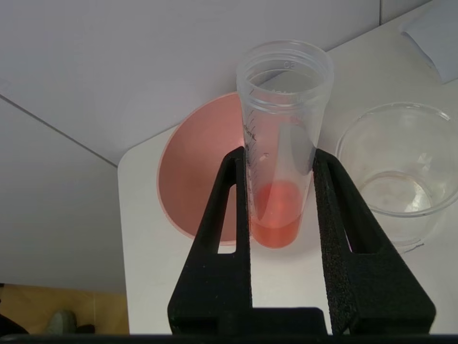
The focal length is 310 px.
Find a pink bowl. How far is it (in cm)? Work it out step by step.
Location: (207, 135)
Edge pixels: (167, 215), (231, 93)
Size in the image = √((231 − 167)² + (215 − 93)²) = 138 px
True size ≈ 13.3 cm
Depth = focal length × true size / size in the image = 310 × 13.3 / 138 = 29.9 cm
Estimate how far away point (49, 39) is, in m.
0.274
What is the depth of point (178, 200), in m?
0.295
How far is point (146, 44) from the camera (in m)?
0.307
